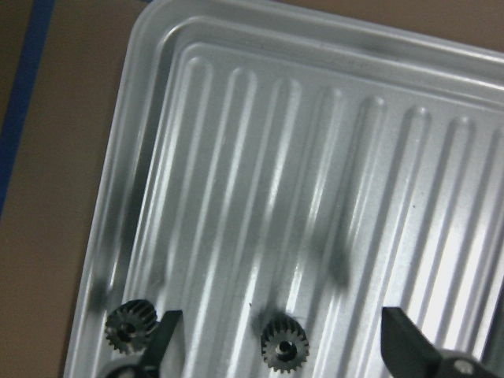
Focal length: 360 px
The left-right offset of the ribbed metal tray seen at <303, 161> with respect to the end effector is 1 centimetre right.
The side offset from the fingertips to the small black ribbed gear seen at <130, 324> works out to 7 centimetres left.
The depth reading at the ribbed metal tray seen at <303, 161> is 17 centimetres.
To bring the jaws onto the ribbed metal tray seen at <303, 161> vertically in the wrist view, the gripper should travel 7 centimetres up.
